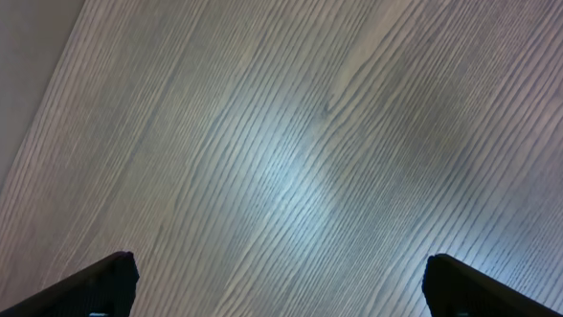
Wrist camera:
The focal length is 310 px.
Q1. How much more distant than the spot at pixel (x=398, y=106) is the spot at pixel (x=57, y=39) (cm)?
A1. 6.2

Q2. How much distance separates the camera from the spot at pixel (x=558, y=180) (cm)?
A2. 35.0

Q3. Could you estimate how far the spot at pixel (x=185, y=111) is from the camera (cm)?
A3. 41.9

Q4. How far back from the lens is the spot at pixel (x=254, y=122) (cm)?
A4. 40.4

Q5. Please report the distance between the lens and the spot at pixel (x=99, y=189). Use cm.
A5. 44.4

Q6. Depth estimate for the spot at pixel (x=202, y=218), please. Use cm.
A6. 42.0

